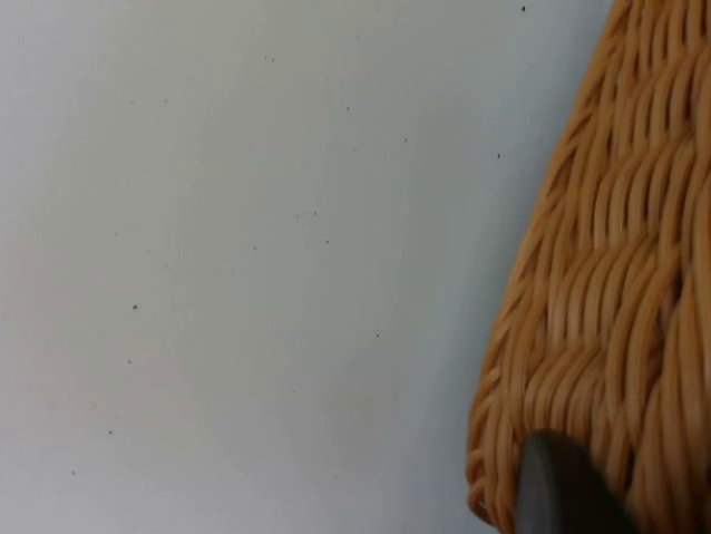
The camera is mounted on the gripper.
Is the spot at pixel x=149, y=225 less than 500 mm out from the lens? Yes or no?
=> yes
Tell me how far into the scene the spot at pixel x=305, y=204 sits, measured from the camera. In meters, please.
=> It's roughly 0.225 m from the lens.
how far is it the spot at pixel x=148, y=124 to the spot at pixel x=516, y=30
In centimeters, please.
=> My estimate is 18.2 cm.
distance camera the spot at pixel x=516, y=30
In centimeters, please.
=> About 30.6 cm.
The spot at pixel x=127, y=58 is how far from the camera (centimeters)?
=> It's roughly 19.4 cm from the lens.
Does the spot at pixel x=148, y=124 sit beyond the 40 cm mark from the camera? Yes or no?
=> no
